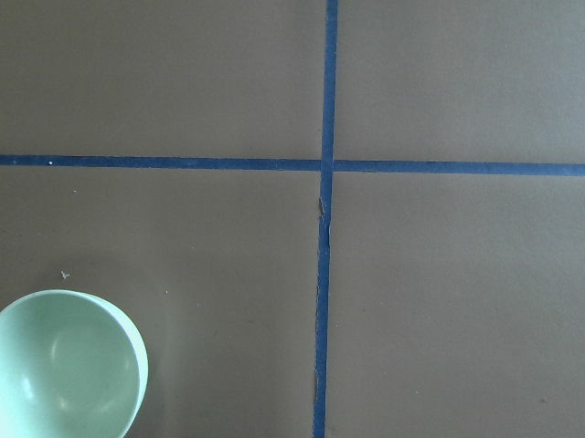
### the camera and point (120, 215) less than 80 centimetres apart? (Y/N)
Y

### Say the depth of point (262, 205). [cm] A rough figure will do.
roughly 37 centimetres

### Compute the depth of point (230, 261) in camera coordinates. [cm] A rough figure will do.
roughly 37 centimetres

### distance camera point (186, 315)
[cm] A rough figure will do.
roughly 37 centimetres

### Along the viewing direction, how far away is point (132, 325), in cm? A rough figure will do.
roughly 36 centimetres

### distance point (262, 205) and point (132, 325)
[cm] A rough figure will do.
roughly 15 centimetres

